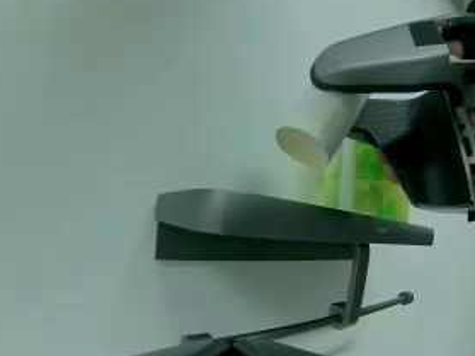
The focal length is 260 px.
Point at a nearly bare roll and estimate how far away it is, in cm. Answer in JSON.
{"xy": [326, 114], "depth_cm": 14.6}
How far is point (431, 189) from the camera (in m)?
0.16
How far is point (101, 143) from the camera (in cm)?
16.9
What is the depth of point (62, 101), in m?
0.15
